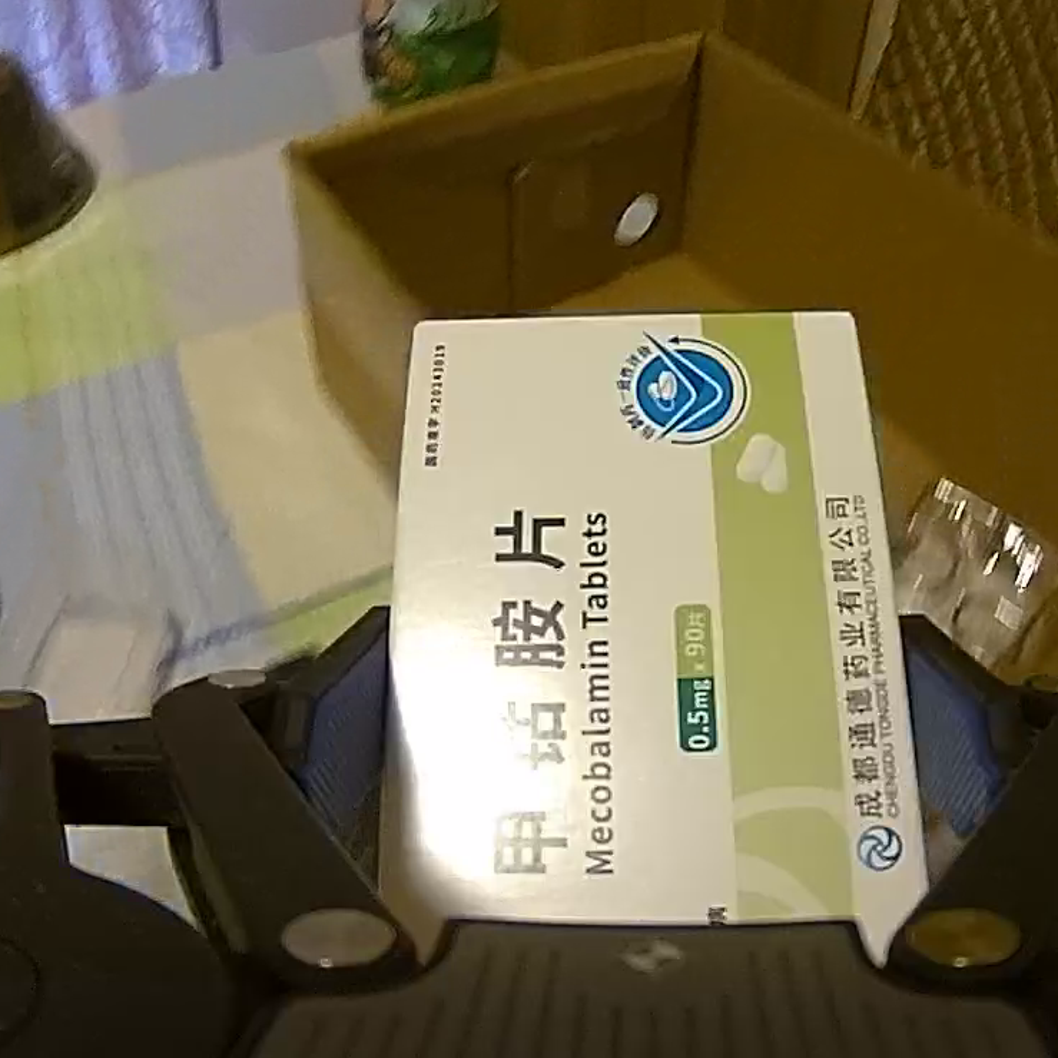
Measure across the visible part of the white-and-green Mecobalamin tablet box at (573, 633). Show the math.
True span: about 6.7 cm
Endpoints: (389, 632), (898, 635)
Apparent span = sqrt((898 - 389)^2 + (635 - 632)^2) = 509 px
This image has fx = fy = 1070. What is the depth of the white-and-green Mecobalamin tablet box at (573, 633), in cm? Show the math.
Depth = focal length * true span / apparent span = 1070 * 6.7 / 509 = 14.1 cm
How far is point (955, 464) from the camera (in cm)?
46.1
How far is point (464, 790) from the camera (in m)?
0.125
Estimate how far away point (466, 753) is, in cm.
12.8
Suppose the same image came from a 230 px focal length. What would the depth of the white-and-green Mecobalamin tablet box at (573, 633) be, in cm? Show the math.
Depth = focal length * true span / apparent span = 230 * 6.7 / 509 = 3.0 cm
